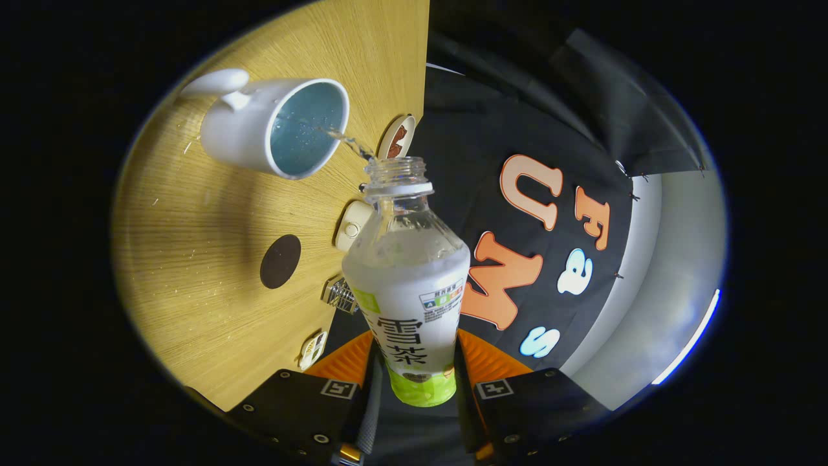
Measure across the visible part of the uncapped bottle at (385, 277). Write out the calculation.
Real span ~ 5.3 cm
Edges: (342, 273), (464, 287)
Span in the image = sqrt((464 - 342)**2 + (287 - 273)**2) = 123 px
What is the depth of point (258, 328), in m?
0.275
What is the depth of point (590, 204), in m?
0.785
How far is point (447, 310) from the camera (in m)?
0.091
